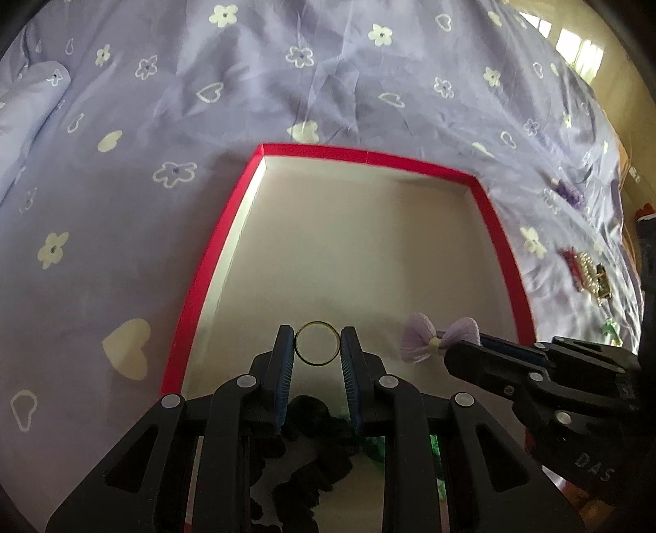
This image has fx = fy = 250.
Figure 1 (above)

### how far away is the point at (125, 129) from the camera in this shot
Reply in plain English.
About 21.3 centimetres from the camera.

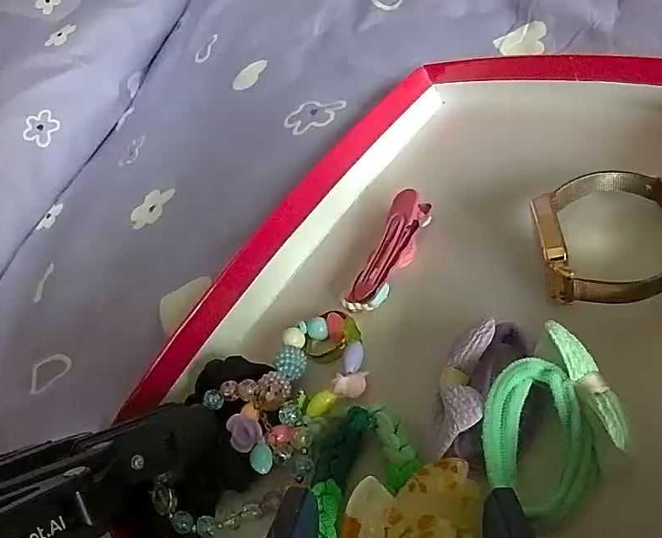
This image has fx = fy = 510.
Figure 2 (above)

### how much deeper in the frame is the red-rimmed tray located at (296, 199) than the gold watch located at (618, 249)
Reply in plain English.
The red-rimmed tray located at (296, 199) is 9.4 centimetres farther back.

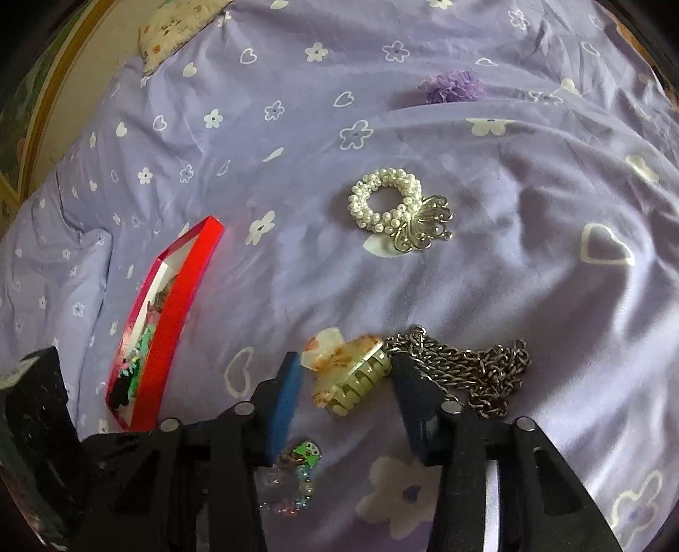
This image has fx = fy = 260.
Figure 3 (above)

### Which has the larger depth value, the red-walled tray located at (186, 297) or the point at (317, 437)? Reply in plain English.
It would be the red-walled tray located at (186, 297).

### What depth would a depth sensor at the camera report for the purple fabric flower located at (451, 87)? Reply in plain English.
20.2 centimetres or so.

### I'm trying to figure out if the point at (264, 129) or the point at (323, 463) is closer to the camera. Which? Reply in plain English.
The point at (323, 463) is in front.

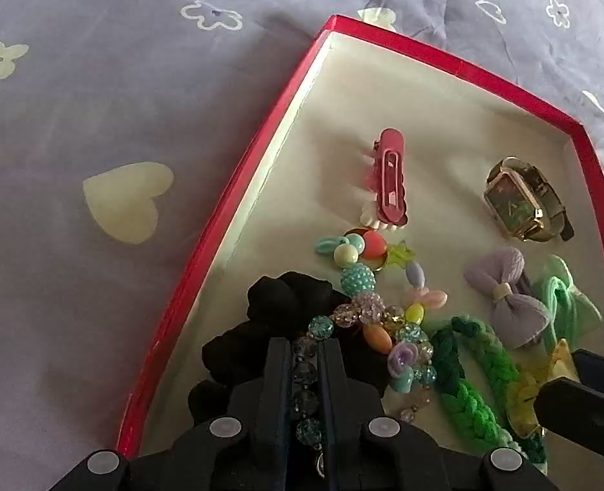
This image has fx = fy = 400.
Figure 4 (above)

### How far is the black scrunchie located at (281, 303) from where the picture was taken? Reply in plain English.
Depth: 13.1 centimetres.

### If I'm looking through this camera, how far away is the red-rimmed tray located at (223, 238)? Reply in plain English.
14.7 centimetres, roughly.

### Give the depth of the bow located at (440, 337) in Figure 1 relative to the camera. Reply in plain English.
About 12.4 centimetres.

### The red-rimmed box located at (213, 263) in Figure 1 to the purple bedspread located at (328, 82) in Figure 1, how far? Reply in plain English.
Straight line: 29.8 centimetres.

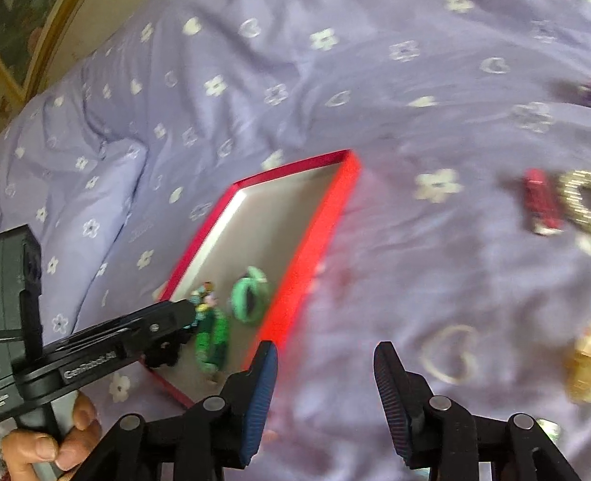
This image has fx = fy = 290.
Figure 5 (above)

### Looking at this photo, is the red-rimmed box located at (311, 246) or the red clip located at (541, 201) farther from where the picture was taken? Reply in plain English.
The red-rimmed box is farther.

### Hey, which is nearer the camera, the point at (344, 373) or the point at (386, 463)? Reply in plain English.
the point at (386, 463)

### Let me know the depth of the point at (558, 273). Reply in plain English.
Depth: 13.1 centimetres.

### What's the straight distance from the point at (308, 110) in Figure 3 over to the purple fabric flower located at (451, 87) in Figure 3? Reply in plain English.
approx 25.0 centimetres

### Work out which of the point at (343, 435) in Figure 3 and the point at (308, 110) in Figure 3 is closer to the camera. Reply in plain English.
The closer one is the point at (343, 435) in Figure 3.

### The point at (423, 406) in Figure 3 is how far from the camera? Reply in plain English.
Somewhere near 7.9 centimetres.

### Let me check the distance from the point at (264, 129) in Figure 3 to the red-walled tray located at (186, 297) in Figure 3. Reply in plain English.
33.2 centimetres

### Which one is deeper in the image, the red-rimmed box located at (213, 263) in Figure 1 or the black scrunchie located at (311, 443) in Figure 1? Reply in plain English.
The red-rimmed box is the farther one.

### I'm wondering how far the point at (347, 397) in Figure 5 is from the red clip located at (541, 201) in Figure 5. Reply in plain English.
approx 19.9 centimetres

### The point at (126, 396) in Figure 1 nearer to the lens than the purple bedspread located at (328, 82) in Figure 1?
Yes

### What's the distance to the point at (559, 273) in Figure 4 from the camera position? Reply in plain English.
Around 16.5 centimetres.

